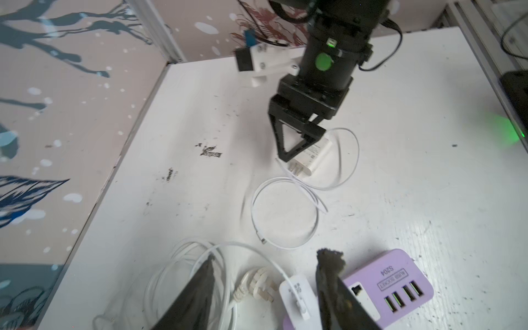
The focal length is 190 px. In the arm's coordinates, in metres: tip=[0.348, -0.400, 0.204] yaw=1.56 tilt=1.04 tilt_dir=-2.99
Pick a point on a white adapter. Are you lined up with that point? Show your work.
White adapter: pixel (300, 289)
Where the gripper would land if lowered vertically: (288, 275)
Gap right in the image ≈ 0.010 m
Gap up in the image ≈ -0.011 m
Image right, in the arm's axes = (cos(yaw), sin(yaw)) = (cos(1.56), sin(1.56)) = (0.011, 1.000)
Image up, in the arm's axes = (-sin(yaw), cos(yaw)) = (-1.000, 0.011)
Move = gap right * image right + gap up * image up = 0.010 * (0.011, 1.000) + (-0.011) * (-1.000, 0.011) = (0.011, 0.010) m
Goal = tip + move = (0.348, -0.400) + (0.011, 0.010) = (0.359, -0.390) m
Length of the move = sqrt(0.011^2 + 0.010^2) = 0.015 m
Lined up (within 0.02 m)? 0.015 < 0.02, so yes
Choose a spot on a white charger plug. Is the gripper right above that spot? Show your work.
White charger plug: pixel (311, 157)
Where the gripper would land if lowered vertically: (288, 275)
Gap right in the image ≈ 0.041 m
Gap up in the image ≈ 0.155 m
Image right, in the arm's axes = (cos(yaw), sin(yaw)) = (cos(1.56), sin(1.56)) = (0.011, 1.000)
Image up, in the arm's axes = (-sin(yaw), cos(yaw)) = (-1.000, 0.011)
Move = gap right * image right + gap up * image up = 0.041 * (0.011, 1.000) + 0.155 * (-1.000, 0.011) = (-0.155, 0.043) m
Goal = tip + move = (0.348, -0.400) + (-0.155, 0.043) = (0.193, -0.357) m
Length of the move = sqrt((-0.155)^2 + 0.043^2) = 0.161 m
Lined up (within 0.02 m)? 0.161 >= 0.02, so no
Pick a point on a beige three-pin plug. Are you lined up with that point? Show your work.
Beige three-pin plug: pixel (257, 282)
Where the gripper would land if lowered vertically: (288, 275)
Gap right in the image ≈ -0.046 m
Gap up in the image ≈ -0.005 m
Image right, in the arm's axes = (cos(yaw), sin(yaw)) = (cos(1.56), sin(1.56)) = (0.011, 1.000)
Image up, in the arm's axes = (-sin(yaw), cos(yaw)) = (-1.000, 0.011)
Move = gap right * image right + gap up * image up = -0.046 * (0.011, 1.000) + (-0.005) * (-1.000, 0.011) = (0.004, -0.046) m
Goal = tip + move = (0.348, -0.400) + (0.004, -0.046) = (0.352, -0.446) m
Length of the move = sqrt(0.004^2 + (-0.046)^2) = 0.046 m
Lined up (within 0.02 m)? 0.046 >= 0.02, so no
